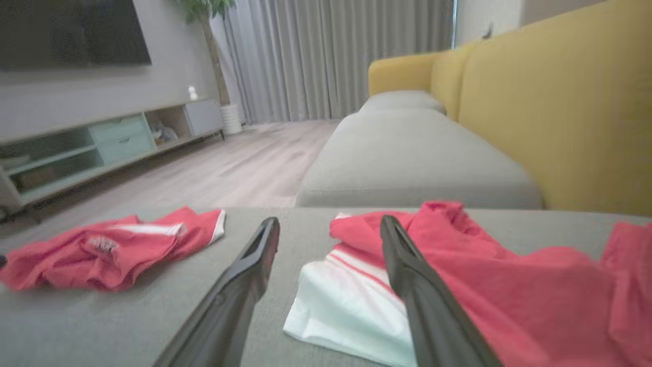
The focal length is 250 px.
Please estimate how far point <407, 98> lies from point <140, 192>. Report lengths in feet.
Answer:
roughly 6.7 ft
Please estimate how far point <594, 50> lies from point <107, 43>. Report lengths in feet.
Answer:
roughly 9.6 ft
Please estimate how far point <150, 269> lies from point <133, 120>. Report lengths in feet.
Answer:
roughly 7.3 ft
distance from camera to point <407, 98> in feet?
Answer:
roughly 6.3 ft
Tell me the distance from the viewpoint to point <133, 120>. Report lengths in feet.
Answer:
roughly 6.4 ft
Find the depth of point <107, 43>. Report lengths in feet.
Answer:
roughly 6.4 ft
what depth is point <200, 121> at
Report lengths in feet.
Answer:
roughly 8.5 ft
